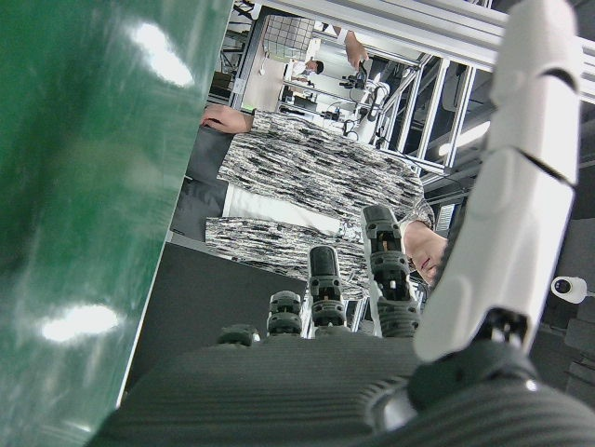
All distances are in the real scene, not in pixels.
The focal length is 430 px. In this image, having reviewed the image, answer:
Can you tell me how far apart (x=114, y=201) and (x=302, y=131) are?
1.211 metres

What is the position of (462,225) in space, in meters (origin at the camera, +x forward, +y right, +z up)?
(0.091, 0.035, 0.000)

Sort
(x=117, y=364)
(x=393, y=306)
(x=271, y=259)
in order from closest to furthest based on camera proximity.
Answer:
(x=393, y=306)
(x=117, y=364)
(x=271, y=259)

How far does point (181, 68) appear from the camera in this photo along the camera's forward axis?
20.1cm

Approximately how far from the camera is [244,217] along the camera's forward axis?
1.309 metres

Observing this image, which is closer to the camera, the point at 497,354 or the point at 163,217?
the point at 497,354

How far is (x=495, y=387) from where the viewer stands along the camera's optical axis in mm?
85

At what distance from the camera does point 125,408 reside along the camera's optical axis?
97mm

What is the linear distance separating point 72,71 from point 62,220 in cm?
4.5

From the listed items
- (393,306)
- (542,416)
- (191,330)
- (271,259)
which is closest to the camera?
(542,416)

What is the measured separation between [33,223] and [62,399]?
0.306ft

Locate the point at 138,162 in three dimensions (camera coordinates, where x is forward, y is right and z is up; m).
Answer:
(0.179, -0.067, 0.027)

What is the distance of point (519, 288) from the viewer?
0.084m

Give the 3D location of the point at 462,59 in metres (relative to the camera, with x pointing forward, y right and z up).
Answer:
(0.610, 0.232, 0.237)

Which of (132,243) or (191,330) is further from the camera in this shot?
(191,330)

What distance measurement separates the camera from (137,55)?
5.85 inches

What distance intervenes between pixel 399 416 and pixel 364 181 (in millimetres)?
1268

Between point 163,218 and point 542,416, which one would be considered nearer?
point 542,416

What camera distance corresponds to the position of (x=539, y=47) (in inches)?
3.53

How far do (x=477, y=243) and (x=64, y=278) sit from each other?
12.8cm

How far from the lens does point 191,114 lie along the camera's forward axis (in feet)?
0.798

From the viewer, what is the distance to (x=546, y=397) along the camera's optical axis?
85mm

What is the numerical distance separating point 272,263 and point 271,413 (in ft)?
3.986
